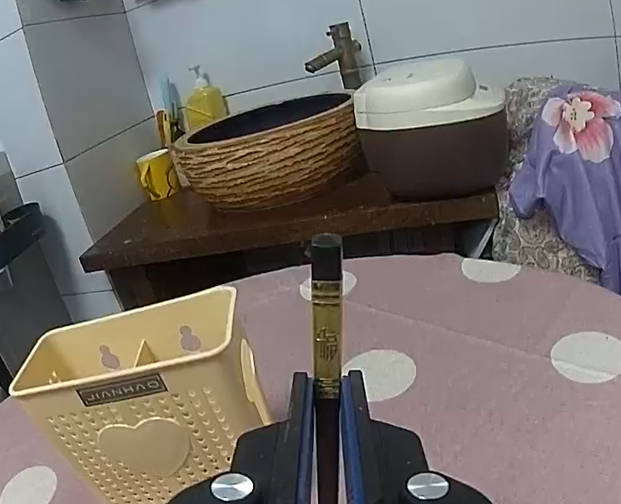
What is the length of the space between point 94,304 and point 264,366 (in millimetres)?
760

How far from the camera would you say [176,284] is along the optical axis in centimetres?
106.7

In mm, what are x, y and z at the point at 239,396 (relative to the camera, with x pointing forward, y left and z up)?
(268, 39, -78)

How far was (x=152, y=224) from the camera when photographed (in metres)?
1.024

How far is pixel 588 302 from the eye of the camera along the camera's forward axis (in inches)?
17.57

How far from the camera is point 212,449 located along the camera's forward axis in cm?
28.2

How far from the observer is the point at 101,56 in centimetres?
109.1

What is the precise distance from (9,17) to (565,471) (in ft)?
3.720

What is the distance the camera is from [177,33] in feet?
3.902

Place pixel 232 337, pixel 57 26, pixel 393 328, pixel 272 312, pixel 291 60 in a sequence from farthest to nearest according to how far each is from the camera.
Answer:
pixel 291 60, pixel 57 26, pixel 272 312, pixel 393 328, pixel 232 337

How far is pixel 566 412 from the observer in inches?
13.19

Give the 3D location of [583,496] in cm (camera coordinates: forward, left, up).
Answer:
(26.6, -17.4, -15.6)

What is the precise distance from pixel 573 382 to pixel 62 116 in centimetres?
102.2

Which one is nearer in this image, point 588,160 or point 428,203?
point 588,160

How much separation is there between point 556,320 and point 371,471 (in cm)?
42.3

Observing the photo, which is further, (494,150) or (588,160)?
(494,150)

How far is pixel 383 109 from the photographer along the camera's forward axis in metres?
0.717

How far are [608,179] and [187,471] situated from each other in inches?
26.34

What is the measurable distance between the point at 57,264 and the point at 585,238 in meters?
1.063

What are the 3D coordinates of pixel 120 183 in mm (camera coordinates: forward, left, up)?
(1134, 445, 161)

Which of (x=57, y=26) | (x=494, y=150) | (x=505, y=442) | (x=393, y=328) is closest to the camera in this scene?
(x=505, y=442)

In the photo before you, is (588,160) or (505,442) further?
(588,160)

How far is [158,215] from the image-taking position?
1.067m
